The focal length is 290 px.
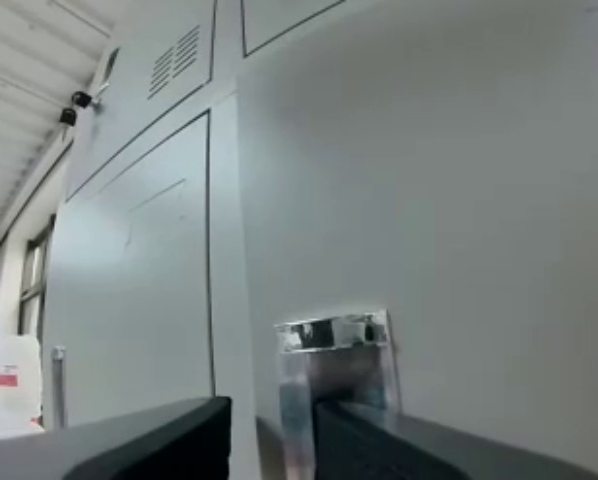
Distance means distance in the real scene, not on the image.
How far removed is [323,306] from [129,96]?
12.50 inches

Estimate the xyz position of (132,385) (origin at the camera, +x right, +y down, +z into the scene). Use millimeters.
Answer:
(-106, 93, 158)

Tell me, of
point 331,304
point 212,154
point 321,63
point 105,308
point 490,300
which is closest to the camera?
point 490,300

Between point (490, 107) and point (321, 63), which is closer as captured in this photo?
point (490, 107)

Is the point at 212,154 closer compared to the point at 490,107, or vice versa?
the point at 490,107

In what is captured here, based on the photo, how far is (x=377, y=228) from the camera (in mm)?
118

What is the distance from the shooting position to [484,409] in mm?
84

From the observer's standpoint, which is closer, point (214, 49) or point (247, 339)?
point (247, 339)

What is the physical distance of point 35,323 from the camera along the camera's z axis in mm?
2230

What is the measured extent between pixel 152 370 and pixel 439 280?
16.0 centimetres

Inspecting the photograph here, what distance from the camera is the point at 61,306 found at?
245mm

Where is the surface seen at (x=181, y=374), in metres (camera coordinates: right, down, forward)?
(-0.063, 0.072, 0.141)

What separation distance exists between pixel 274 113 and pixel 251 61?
60 millimetres

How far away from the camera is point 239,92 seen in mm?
176

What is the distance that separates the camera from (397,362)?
10.0cm

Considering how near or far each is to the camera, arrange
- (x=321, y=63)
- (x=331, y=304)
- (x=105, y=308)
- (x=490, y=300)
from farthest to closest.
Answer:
(x=105, y=308) > (x=321, y=63) > (x=331, y=304) > (x=490, y=300)

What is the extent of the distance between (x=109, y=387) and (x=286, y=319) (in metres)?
0.157

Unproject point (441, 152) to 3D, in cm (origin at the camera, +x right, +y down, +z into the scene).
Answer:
(5.8, -3.6, 11.2)

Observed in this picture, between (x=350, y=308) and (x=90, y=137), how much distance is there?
0.388 meters

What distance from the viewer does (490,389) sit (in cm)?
8.5

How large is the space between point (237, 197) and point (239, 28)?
153 millimetres

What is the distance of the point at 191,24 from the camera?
0.251 meters

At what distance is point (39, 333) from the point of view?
2.036 metres
